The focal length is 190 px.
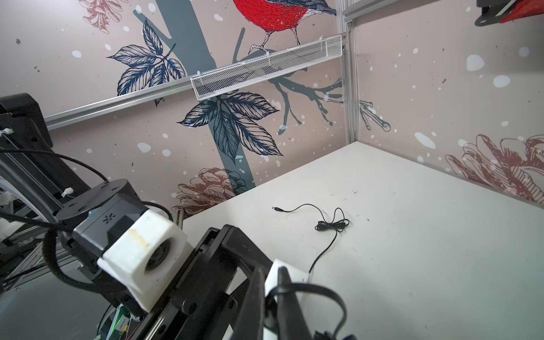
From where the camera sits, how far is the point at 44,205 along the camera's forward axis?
0.221 m

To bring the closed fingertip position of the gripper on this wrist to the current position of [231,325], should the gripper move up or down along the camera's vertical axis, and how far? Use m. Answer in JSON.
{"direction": "down", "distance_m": 0.119}

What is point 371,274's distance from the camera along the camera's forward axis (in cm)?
34.0

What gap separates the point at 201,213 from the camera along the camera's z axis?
63.0 centimetres

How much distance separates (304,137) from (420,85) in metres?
0.379

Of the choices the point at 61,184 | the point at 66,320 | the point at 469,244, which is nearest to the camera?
the point at 61,184

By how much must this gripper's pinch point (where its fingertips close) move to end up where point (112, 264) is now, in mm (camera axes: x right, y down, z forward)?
(-78, -5, 0)

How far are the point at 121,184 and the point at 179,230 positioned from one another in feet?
0.428

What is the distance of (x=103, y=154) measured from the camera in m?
0.550

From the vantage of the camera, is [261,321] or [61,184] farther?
[61,184]

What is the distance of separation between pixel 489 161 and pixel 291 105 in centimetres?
54.2

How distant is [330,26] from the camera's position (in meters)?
0.652

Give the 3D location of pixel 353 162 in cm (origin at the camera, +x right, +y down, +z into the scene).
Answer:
(28.0, -1.5, 65.1)

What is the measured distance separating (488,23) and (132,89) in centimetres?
74.1

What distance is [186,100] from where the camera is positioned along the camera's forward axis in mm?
577

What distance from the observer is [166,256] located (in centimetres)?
11.9

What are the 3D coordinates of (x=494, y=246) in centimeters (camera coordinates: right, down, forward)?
(38.2, 12.7, 32.4)

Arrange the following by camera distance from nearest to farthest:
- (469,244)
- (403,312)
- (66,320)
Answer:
(403,312)
(469,244)
(66,320)

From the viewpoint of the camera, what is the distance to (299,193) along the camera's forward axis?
58.5 cm

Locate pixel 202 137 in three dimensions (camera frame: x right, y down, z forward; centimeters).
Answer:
(-22.6, -9.1, 62.8)

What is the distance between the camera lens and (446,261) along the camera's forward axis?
0.325 m

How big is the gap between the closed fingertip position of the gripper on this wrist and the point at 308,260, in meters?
0.336

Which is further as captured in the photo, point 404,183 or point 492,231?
point 404,183

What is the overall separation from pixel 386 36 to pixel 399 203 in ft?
1.507

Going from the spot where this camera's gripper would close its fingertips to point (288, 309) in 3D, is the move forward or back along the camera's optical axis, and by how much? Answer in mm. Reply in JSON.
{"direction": "back", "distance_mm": 27}

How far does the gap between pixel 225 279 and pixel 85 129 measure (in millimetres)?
600
